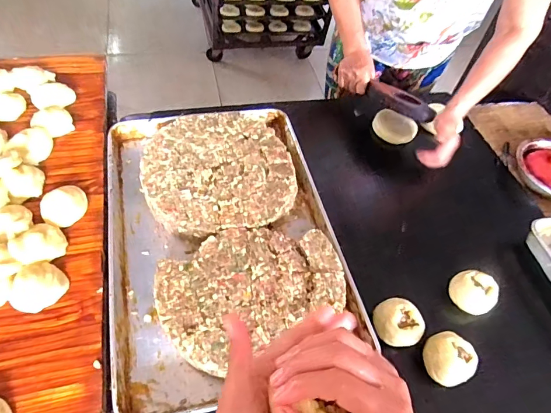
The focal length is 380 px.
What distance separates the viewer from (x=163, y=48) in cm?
236.5

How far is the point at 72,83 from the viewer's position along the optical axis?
88.7 cm

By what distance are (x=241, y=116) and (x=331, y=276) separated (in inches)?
16.75

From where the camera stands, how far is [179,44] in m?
2.415

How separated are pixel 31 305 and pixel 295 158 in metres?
0.571

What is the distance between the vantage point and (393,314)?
0.651 metres

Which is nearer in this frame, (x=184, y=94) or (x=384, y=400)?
(x=384, y=400)

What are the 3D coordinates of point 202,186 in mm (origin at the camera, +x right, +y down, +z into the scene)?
(-143, -39, 738)

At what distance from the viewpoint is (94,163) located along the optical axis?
0.765 metres

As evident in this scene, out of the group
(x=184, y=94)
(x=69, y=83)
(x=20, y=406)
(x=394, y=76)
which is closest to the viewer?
(x=20, y=406)

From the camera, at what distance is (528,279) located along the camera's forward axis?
820 mm

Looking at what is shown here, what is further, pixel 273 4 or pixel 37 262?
pixel 273 4

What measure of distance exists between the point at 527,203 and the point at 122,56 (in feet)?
7.028

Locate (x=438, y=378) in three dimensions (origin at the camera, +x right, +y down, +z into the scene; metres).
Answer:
(0.258, 0.275, 0.628)

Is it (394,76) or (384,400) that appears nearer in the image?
(384,400)

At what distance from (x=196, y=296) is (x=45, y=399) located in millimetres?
246

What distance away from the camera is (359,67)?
0.954m

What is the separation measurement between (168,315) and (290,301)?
0.195 meters

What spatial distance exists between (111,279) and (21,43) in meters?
1.924

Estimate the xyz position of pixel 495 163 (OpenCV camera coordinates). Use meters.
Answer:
(0.551, -0.108, 0.997)

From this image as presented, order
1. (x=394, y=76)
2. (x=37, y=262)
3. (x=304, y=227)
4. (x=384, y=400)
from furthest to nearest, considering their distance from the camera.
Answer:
1. (x=394, y=76)
2. (x=304, y=227)
3. (x=37, y=262)
4. (x=384, y=400)

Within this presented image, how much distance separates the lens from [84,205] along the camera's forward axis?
69.2 cm

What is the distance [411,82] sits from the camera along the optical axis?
1.189m
